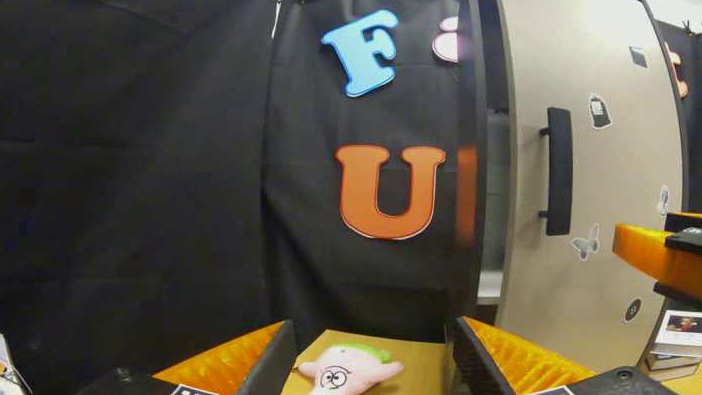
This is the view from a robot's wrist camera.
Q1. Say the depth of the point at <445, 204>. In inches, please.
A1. 32.2 inches

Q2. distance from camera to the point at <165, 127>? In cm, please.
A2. 67.3 centimetres

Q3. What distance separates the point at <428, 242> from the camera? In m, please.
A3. 0.822 metres

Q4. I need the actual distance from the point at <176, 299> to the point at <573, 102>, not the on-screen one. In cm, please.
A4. 94.3 centimetres

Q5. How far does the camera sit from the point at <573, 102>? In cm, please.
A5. 30.2 centimetres

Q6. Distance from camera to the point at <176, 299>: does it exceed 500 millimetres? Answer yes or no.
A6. Yes

